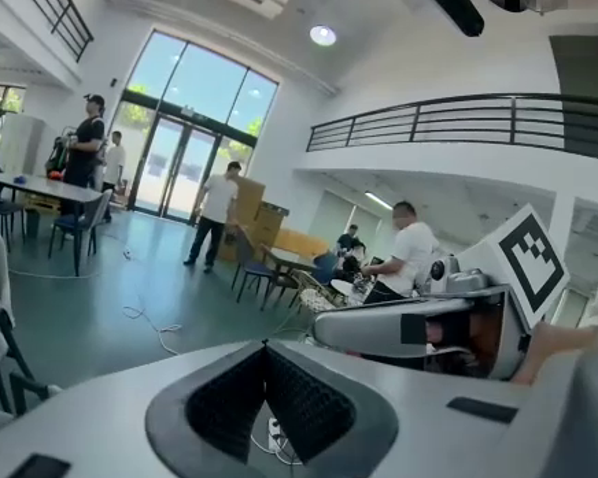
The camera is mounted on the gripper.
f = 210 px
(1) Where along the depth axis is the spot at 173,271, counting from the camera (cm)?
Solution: 230.4
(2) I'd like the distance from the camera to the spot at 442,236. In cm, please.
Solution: 555.8
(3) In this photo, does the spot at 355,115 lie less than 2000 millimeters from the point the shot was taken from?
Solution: Nope.
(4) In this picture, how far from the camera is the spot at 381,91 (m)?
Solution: 3.732
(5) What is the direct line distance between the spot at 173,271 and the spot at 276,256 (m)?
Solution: 1.346
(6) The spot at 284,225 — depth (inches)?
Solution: 221.2
